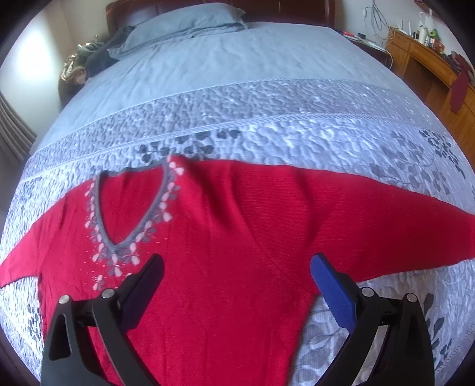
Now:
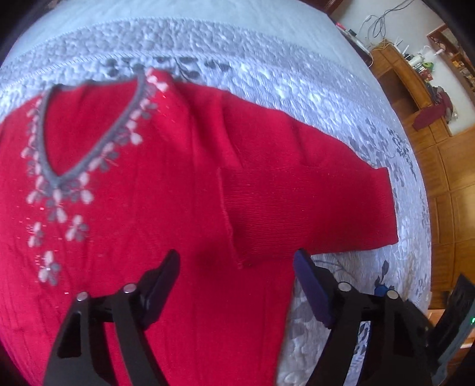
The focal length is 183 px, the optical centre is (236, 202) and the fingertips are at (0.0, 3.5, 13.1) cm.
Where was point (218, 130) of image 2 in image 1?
[229, 201]
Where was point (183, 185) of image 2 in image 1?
[202, 251]
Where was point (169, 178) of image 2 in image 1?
[191, 247]
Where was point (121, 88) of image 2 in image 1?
[153, 173]
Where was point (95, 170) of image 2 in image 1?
[140, 241]
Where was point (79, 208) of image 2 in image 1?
[130, 268]
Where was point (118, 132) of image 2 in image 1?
[154, 212]
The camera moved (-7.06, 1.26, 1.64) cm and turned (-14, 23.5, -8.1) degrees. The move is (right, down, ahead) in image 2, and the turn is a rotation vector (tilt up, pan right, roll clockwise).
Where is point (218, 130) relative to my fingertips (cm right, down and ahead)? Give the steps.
Match in image 1: (229, 201)
Lens distortion: small
With the camera's turn undone = (229, 201) rotated by (14, -23.5, 8.1) degrees = (150, 145)
Disparity in x = 150 - 218 = -68 px
Pixels from centre = 150 - 236 = -86 px
Depth = (focal length × move right - pixels from centre × move ahead) / disparity = (183 × (-7.06) - (-86) × 1.64) / (-68) = (-1291.98 - (-141.04)) / (-68) = -1150.94 / (-68) = 16.9 cm
Right of the camera ≈ -1.8 cm
Down from the camera ≈ -7.0 cm
Offset = (right, down, depth) - fingertips = (-1.8, -7.0, 16.9) - (0.0, 3.5, 13.1) = (-1.8, -10.5, 3.8) cm
Between the fingers? no
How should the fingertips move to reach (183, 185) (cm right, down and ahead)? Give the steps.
Match in image 1: (202, 251)
Lens distortion: small
With the camera's turn undone = (202, 251) rotated by (14, -23.5, 8.1) degrees = (111, 197)
Disparity in x = 111 - 183 = -72 px
Pixels from centre = 111 - 236 = -125 px
Depth = (focal length × move right - pixels from centre × move ahead) / disparity = (183 × (-7.06) - (-125) × 1.64) / (-72) = (-1291.98 - (-205)) / (-72) = -1086.98 / (-72) = 15.1 cm
Right of the camera ≈ -4.5 cm
Down from the camera ≈ -1.4 cm
Offset = (right, down, depth) - fingertips = (-4.5, -1.4, 15.1) - (0.0, 3.5, 13.1) = (-4.5, -4.9, 2.0) cm
Between the fingers? no
